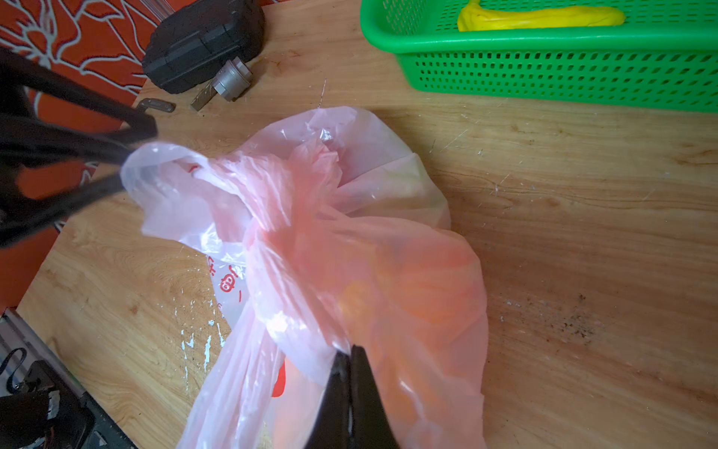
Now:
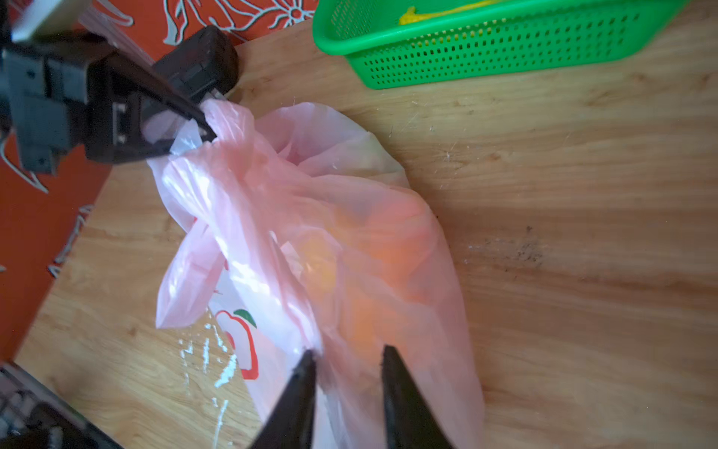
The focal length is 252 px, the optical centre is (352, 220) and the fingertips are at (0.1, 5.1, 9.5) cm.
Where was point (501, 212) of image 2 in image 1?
[551, 271]
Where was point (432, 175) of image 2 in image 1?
[475, 208]
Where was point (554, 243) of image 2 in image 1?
[609, 322]
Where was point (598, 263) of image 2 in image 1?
[660, 358]
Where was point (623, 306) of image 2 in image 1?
[683, 415]
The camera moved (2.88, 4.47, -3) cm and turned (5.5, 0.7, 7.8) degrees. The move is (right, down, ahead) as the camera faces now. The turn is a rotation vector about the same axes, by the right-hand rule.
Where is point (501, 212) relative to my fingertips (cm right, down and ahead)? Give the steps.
Match in image 1: (551, 271)
Lens distortion: small
With the camera's turn undone = (551, 271) rotated by (-5.5, -0.7, -7.8) degrees = (557, 268)
Parallax in x = 557 - 501 = 56 px
Pixels from centre = 557 - 352 = 205 px
Depth = (focal length * move right - pixels from centre * move ahead) / parallax = (252 * 2.88 - 205 * (-3)) / 56 = (725.76 - (-615)) / 56 = 1340.76 / 56 = 23.9 cm
Right of the camera = (x - centre x) * depth / focal length = (501 - 352) * 23.9 / 252 = 14.1 cm
Down from the camera = (y - centre y) * depth / focal length = (212 - 220) * 23.9 / 252 = -0.8 cm
Offset = (right, down, depth) - fingertips = (14.1, -0.8, 23.9) - (0.1, 5.1, 9.5) = (14.0, -5.9, 14.4) cm
Between the fingers? no
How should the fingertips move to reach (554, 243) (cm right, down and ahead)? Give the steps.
Match in image 1: (609, 322)
Lens distortion: small
With the camera's turn undone = (609, 322) rotated by (-5.5, -0.7, -7.8) degrees = (626, 312)
Parallax in x = 626 - 554 = 72 px
Pixels from centre = 626 - 352 = 274 px
Depth = (focal length * move right - pixels from centre * move ahead) / parallax = (252 * 2.88 - 274 * (-3)) / 72 = (725.76 - (-822)) / 72 = 1547.76 / 72 = 21.5 cm
Right of the camera = (x - centre x) * depth / focal length = (554 - 352) * 21.5 / 252 = 17.2 cm
Down from the camera = (y - centre y) * depth / focal length = (243 - 220) * 21.5 / 252 = 2.0 cm
Offset = (right, down, depth) - fingertips = (17.2, 2.0, 21.5) - (0.1, 5.1, 9.5) = (17.1, -3.1, 12.0) cm
Between the fingers? no
